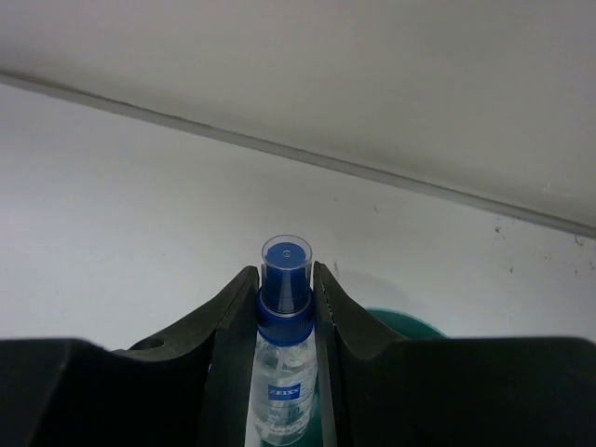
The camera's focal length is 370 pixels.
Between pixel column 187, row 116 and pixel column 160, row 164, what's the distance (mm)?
86 millimeters
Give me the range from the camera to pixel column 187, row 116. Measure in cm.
49.4 centimeters
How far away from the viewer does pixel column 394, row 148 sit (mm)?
407 millimeters
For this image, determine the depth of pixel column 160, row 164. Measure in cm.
45.0 centimeters
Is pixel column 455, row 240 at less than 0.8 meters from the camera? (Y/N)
Y
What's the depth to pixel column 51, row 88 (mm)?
538 millimeters
